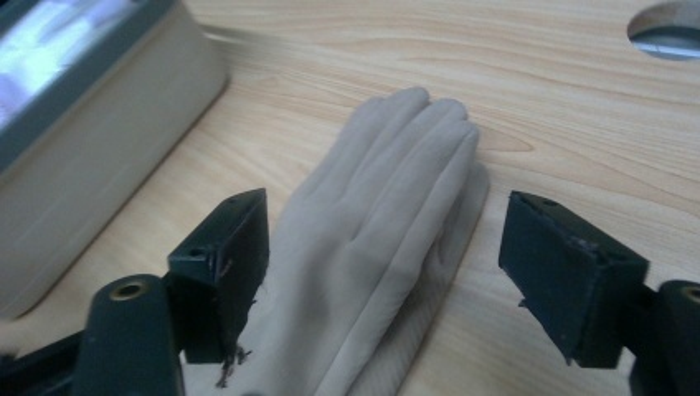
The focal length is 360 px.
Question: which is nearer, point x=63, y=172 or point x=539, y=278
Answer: point x=539, y=278

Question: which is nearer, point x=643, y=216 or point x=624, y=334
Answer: point x=624, y=334

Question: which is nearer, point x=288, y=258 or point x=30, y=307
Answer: point x=288, y=258

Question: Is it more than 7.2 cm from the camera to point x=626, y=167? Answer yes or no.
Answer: yes

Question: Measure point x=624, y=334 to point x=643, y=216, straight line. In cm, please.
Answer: about 11.7 cm

